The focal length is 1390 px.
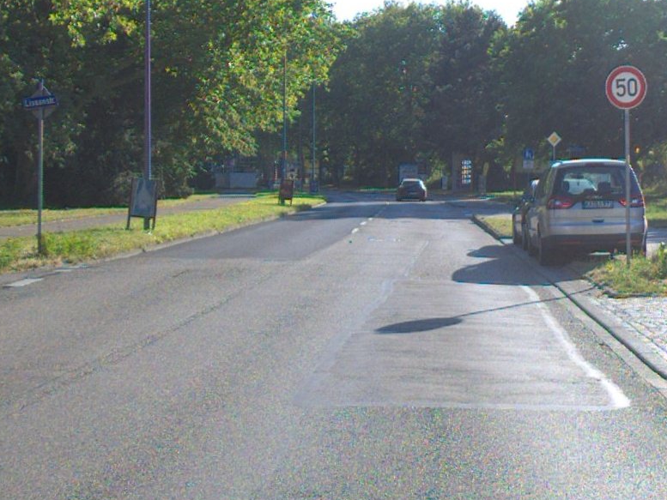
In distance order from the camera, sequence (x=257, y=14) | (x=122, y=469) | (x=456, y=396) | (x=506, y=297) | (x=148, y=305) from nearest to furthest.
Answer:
1. (x=122, y=469)
2. (x=456, y=396)
3. (x=148, y=305)
4. (x=506, y=297)
5. (x=257, y=14)

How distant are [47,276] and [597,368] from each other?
1176 centimetres

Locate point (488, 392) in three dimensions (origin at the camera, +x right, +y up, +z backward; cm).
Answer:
(105, -92, -939)

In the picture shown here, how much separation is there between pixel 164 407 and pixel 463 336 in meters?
4.23

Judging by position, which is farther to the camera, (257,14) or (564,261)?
(257,14)

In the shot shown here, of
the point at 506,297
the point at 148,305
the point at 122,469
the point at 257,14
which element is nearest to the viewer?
the point at 122,469

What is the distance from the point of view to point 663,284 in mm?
17273

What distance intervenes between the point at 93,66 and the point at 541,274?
41060 mm

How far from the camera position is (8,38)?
4474 cm

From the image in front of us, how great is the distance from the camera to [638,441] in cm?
770

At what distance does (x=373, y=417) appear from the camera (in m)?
8.61

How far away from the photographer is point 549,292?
1748cm

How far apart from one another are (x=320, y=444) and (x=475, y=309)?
25.2 ft

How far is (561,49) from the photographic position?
75.7 metres

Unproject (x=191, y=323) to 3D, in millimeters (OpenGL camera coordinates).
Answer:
(-1382, -687, -13868)

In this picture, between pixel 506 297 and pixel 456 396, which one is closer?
pixel 456 396

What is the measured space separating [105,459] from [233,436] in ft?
2.70

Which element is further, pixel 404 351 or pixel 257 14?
pixel 257 14

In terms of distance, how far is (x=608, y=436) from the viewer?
7903 millimetres

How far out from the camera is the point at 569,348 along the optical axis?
38.4 feet

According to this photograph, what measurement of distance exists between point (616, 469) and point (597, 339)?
567cm

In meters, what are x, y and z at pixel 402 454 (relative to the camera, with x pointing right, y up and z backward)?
(0.38, -1.06, -7.58)

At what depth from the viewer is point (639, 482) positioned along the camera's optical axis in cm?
677
